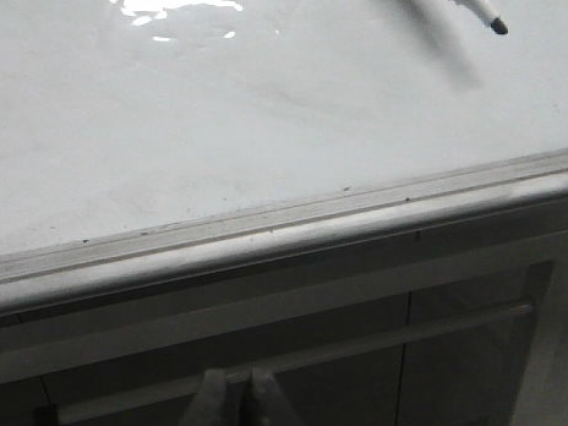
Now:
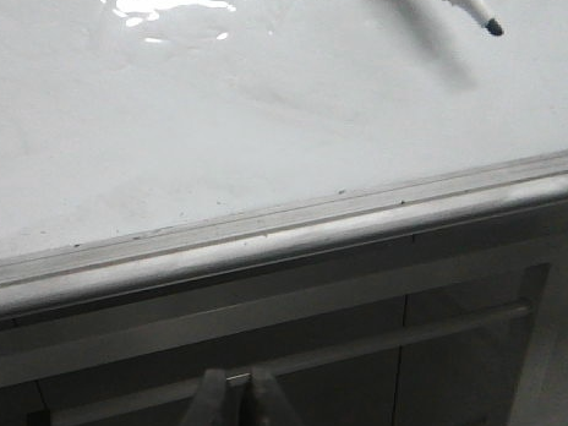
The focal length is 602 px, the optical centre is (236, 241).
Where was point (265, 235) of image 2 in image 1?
[270, 231]
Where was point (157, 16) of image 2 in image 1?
[165, 15]
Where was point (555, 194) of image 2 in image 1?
[558, 191]
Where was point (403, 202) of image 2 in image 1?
[408, 199]
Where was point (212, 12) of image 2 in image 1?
[219, 11]
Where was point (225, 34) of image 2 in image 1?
[233, 33]
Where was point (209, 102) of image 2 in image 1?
[216, 99]
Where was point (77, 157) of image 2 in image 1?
[86, 153]
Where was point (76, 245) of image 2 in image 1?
[85, 240]
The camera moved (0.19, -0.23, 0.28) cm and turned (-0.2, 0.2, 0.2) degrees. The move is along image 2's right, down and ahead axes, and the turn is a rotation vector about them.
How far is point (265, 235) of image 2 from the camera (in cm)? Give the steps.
In image 1: (270, 231)
Lens distortion: small
Without the rotation = (270, 231) rotated by (0.2, -0.2, -0.2) degrees = (268, 229)
Shift in y = 229 - 235 = -6 px, too small to triangulate
Depth ≈ 24.2 cm
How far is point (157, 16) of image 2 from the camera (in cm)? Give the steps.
In image 1: (165, 15)
Lens distortion: small
Without the rotation = (165, 15) rotated by (0.2, -0.2, -0.2) degrees = (162, 13)
Shift in x = 162 - 157 = 5 px, too small to triangulate
Depth ≈ 25.4 cm
